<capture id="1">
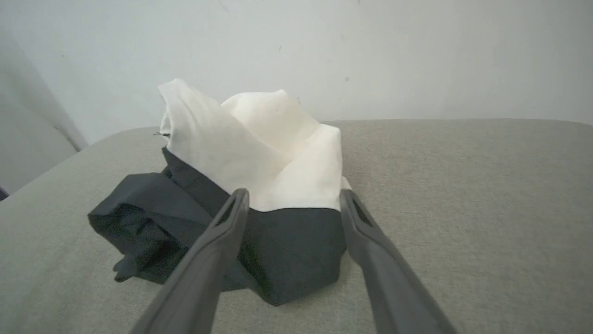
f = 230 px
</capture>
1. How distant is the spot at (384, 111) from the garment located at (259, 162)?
approximately 43.9 centimetres
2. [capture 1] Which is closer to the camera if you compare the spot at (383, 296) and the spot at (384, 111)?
the spot at (383, 296)
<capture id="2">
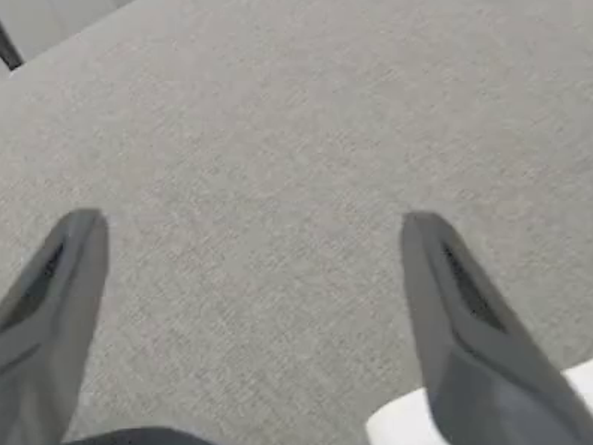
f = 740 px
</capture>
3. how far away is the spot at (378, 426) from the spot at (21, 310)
approximately 16.5 centimetres
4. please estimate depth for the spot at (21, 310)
approximately 8.7 centimetres
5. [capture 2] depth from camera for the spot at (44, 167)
approximately 36.4 centimetres
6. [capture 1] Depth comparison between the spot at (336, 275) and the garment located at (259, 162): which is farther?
the garment located at (259, 162)
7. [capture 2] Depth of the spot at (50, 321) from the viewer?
approximately 8.6 centimetres
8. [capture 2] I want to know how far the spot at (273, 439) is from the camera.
approximately 25.1 centimetres
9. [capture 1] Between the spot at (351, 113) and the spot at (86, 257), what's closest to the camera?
the spot at (86, 257)
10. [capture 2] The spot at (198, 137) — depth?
approximately 35.5 centimetres
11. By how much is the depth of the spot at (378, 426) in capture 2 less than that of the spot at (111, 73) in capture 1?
48.9 centimetres
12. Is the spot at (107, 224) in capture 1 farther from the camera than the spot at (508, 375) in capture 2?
yes
